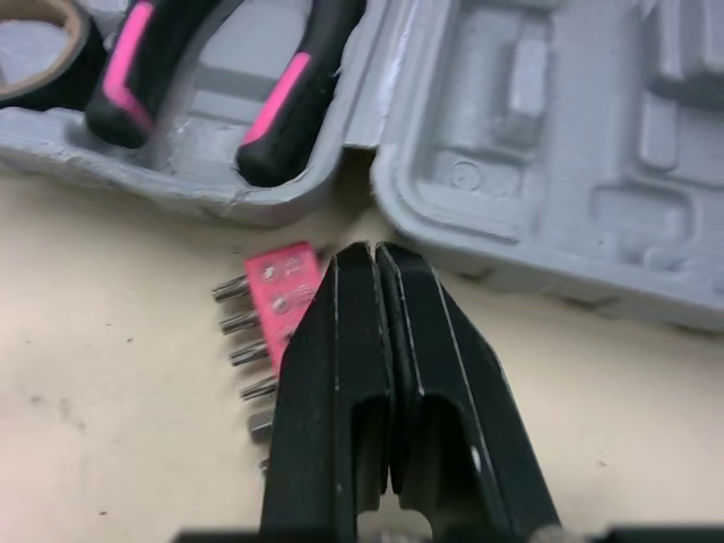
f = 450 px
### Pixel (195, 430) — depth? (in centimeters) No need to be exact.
Its depth is about 10 centimetres.

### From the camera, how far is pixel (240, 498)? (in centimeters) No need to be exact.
10 centimetres from the camera.

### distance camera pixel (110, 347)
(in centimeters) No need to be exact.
It's roughly 11 centimetres from the lens.

